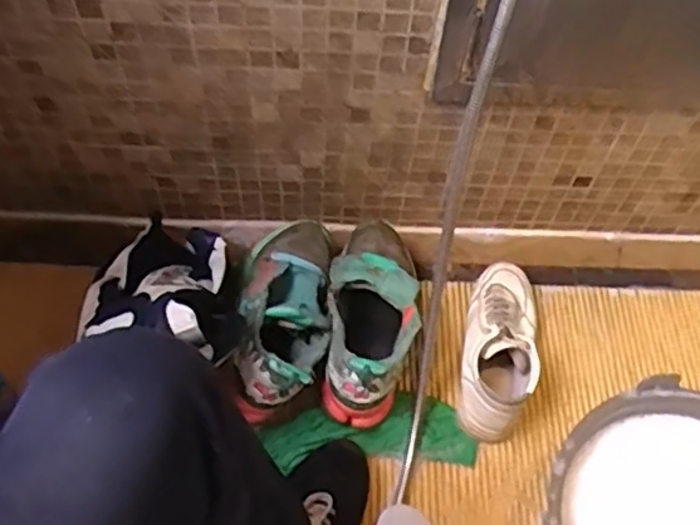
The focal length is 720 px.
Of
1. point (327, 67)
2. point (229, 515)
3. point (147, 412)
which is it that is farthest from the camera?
point (327, 67)

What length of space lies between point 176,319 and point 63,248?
0.514 meters

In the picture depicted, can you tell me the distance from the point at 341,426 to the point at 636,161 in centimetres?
52.0

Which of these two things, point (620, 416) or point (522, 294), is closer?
point (620, 416)

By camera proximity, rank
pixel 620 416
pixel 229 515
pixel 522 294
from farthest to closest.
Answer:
pixel 522 294 > pixel 620 416 > pixel 229 515

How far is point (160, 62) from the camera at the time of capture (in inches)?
32.88

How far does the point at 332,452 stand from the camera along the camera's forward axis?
807 mm

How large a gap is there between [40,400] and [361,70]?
0.553m

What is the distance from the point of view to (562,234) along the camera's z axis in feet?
3.566

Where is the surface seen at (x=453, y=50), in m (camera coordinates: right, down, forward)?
(0.114, -0.233, 0.789)

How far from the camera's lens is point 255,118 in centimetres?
89.8

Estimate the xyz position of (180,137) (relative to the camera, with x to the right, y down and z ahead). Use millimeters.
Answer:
(-220, -162, 931)

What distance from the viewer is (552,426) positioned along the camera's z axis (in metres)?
0.901

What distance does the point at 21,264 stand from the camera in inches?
41.75

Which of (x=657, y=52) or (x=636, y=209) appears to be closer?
(x=657, y=52)

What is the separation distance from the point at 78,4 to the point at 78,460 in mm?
584

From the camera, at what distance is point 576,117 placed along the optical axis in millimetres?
879

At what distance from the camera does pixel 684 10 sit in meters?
0.765

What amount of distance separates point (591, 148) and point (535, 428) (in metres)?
0.369

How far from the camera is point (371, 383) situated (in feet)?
2.615

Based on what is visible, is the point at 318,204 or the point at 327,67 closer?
the point at 327,67

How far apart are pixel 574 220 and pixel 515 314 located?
21.4cm

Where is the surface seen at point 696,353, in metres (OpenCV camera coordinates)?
(0.472, 0.124, 0.968)
